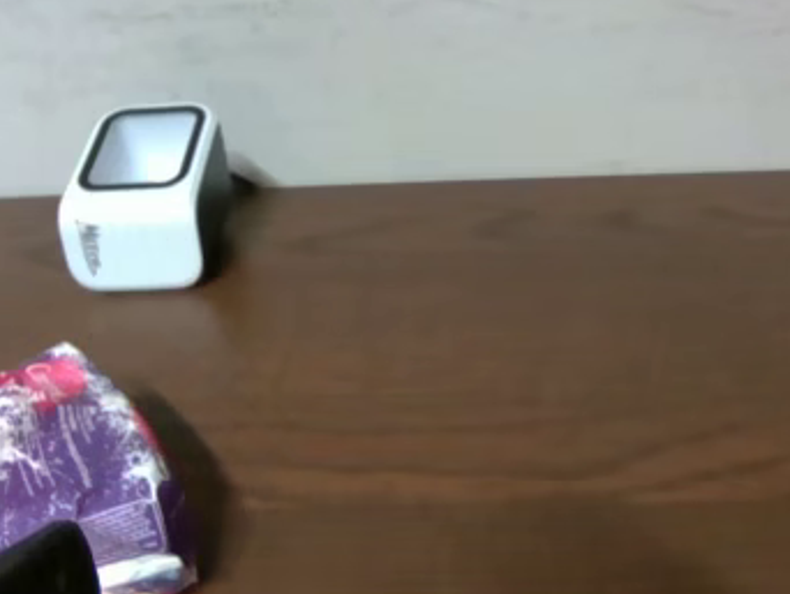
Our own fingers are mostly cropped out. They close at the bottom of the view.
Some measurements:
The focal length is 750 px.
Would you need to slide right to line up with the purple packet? no
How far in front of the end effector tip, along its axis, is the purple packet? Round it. 14 cm
